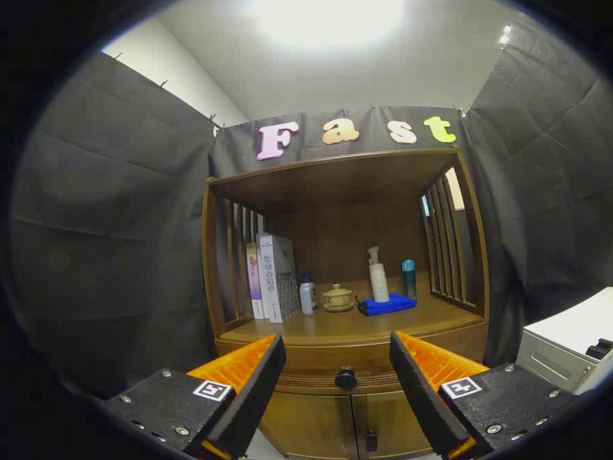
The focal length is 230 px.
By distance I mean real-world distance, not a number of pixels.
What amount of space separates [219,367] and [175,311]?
3.052 feet

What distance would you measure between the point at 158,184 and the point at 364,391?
3.911ft

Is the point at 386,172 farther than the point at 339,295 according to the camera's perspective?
No

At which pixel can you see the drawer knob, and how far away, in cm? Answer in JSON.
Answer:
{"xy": [345, 378], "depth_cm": 27.9}

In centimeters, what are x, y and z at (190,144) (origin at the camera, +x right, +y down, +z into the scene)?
(-75.4, -62.4, 120.3)

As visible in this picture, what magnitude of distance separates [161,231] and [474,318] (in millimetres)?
1145

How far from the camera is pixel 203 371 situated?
84mm

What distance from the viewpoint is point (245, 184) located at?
1.597 ft

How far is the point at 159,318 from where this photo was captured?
715 millimetres

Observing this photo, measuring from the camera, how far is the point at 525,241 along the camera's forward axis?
70.9cm

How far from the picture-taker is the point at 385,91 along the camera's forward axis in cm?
189.8

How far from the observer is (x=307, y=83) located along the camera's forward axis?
2.03 metres

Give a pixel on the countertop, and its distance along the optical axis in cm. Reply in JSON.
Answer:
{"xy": [328, 327], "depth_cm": 44.0}

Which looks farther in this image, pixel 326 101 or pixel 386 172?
pixel 326 101

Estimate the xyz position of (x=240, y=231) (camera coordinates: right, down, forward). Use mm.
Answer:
(-176, 4, 586)

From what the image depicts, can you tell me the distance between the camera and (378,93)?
194.2 cm

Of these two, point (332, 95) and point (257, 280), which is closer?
point (257, 280)

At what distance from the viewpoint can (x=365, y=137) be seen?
4.266 ft

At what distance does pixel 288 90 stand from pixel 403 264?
2561 millimetres
